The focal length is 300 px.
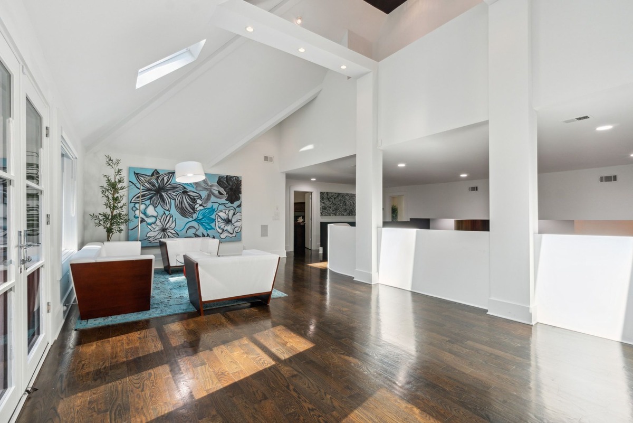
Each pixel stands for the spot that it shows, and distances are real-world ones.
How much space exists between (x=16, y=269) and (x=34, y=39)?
1683mm

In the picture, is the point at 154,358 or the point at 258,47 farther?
the point at 258,47

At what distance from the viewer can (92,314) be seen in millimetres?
3514

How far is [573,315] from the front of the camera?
3285mm

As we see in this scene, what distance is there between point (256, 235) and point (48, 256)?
6045 mm

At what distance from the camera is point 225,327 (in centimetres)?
335

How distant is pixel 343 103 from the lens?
663cm

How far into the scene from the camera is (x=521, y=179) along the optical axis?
139 inches

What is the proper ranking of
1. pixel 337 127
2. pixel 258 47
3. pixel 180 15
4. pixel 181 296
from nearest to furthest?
pixel 180 15
pixel 181 296
pixel 258 47
pixel 337 127

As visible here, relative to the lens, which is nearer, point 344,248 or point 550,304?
point 550,304

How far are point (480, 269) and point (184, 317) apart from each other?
12.7ft

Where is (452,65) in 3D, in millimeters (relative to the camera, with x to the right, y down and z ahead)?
(1959, -2091, 4344)

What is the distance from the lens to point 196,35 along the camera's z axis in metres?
3.92

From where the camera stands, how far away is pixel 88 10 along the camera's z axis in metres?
2.44

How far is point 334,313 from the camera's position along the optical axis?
381 centimetres

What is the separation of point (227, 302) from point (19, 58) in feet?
11.0

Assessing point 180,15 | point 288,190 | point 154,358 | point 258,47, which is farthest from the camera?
point 288,190

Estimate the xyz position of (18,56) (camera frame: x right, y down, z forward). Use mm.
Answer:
(-1869, -974, 1898)

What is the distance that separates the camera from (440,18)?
19.0ft

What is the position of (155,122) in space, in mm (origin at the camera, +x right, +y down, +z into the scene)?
(-3224, -1789, 6070)

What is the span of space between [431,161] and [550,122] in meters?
2.73

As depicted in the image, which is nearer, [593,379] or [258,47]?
[593,379]

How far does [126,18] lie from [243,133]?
4518mm
